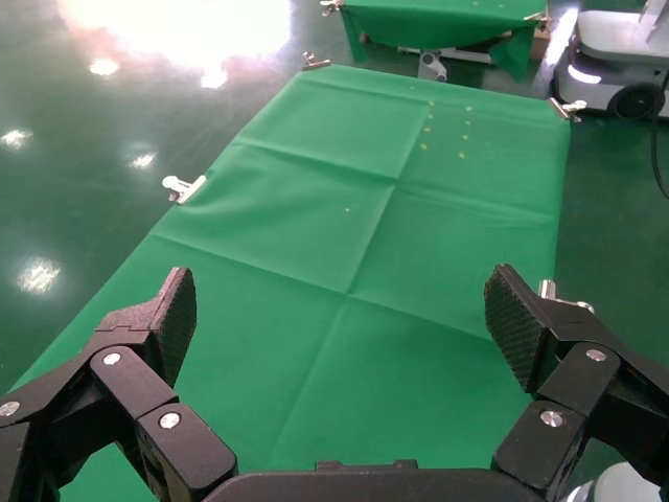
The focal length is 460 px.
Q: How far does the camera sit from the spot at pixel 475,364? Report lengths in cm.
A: 55.8 cm
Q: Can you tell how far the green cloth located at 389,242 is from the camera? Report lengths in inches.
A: 26.8 in
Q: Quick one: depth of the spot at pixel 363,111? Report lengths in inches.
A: 35.3 in
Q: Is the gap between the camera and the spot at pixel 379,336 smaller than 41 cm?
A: No
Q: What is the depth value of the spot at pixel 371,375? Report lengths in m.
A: 0.536 m
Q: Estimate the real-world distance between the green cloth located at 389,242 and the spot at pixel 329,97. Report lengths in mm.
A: 388 mm
